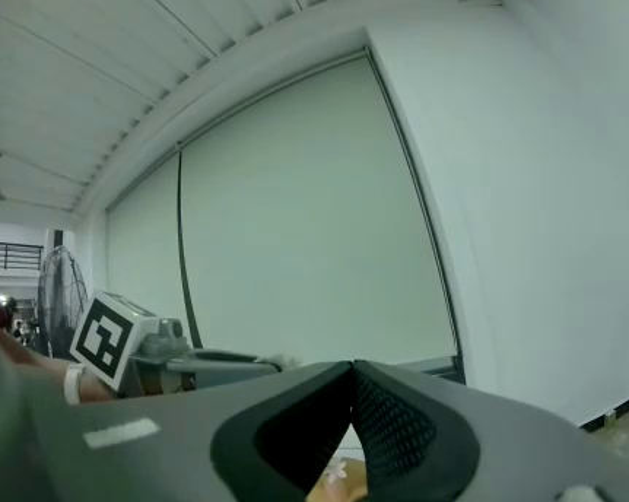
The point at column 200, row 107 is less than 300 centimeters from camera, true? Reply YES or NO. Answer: YES
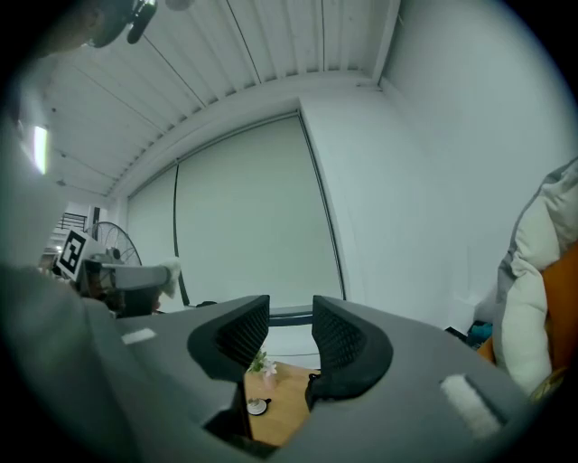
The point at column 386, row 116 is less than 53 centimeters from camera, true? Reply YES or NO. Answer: NO
